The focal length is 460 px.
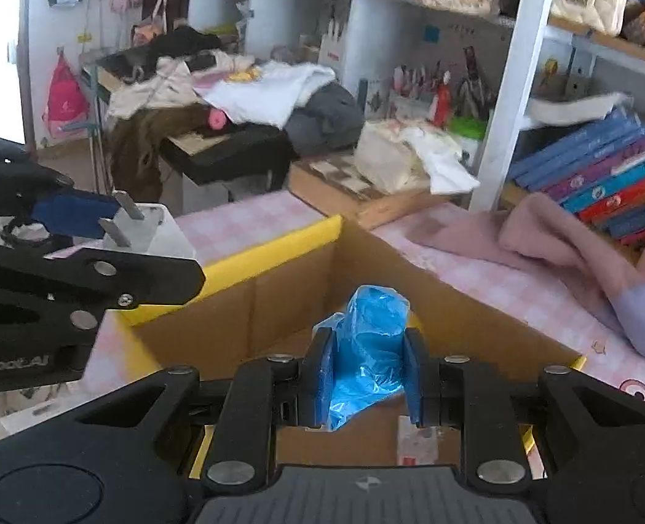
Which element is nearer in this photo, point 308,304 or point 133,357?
point 133,357

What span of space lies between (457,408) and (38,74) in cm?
272.1

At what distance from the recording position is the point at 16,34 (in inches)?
73.12

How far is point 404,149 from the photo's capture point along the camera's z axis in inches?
22.13

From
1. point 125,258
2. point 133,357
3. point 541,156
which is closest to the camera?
point 125,258

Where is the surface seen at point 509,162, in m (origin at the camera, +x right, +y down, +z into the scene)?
(0.279, -0.148, 0.636)

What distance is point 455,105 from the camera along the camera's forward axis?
854 mm

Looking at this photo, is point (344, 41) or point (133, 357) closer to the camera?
point (133, 357)

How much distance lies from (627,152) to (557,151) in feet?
0.390

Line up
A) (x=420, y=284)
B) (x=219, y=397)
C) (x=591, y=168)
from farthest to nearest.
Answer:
(x=591, y=168)
(x=420, y=284)
(x=219, y=397)

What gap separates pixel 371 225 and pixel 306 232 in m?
0.251

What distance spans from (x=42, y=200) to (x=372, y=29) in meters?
0.898

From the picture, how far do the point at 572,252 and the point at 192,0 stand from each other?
1385 millimetres

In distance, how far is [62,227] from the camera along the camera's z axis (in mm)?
156

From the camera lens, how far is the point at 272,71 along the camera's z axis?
85.0 cm

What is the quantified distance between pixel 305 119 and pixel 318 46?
19.48 inches

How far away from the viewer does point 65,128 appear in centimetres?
218.0

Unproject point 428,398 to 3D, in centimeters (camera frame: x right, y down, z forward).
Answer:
(2.4, 3.1, 9.9)

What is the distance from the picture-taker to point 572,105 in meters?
0.556

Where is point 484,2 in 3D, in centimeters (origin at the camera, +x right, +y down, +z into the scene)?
(23.5, -38.4, 56.9)

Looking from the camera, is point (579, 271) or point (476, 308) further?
point (579, 271)

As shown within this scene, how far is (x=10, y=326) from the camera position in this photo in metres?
0.089

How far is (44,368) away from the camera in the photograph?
0.094 metres
